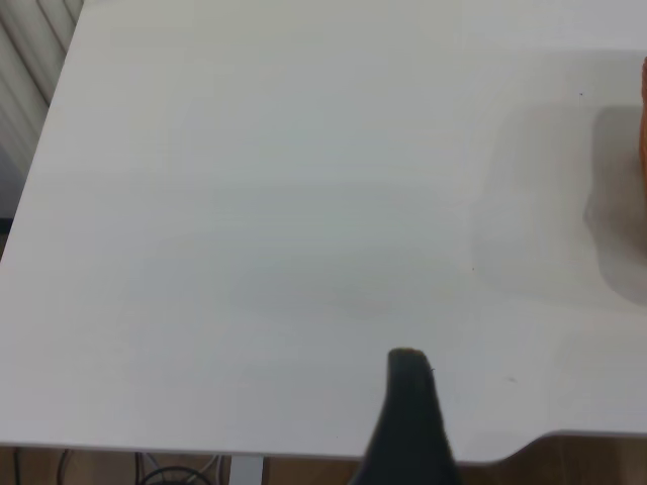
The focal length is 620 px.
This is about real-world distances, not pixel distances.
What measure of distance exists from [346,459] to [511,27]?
459 millimetres

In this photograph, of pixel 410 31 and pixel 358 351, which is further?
pixel 410 31

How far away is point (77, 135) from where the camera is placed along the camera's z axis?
58.0 centimetres

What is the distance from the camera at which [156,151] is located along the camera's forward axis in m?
0.57

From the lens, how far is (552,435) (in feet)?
1.48

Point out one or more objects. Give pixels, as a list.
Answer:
- brown basket [644,111]

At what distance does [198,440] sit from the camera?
1.473ft

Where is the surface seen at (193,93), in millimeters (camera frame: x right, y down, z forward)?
(-132, -152, 602)

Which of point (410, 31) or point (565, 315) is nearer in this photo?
point (565, 315)

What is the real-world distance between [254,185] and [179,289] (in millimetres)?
116

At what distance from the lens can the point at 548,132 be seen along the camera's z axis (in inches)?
22.66

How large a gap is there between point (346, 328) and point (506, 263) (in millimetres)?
145

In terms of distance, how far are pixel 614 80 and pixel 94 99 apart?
0.50 m

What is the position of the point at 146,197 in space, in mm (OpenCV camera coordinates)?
(-162, -46, 547)

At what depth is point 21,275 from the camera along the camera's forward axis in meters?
0.51

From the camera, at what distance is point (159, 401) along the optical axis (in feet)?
1.52

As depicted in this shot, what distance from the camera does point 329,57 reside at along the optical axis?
2.044 ft
